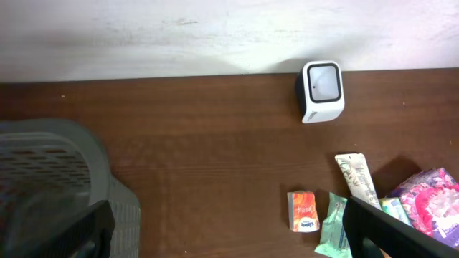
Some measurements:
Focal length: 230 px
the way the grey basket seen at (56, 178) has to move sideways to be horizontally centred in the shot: right.
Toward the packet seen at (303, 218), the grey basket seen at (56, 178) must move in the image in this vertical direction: down.
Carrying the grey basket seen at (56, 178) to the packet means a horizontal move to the right in the frame.
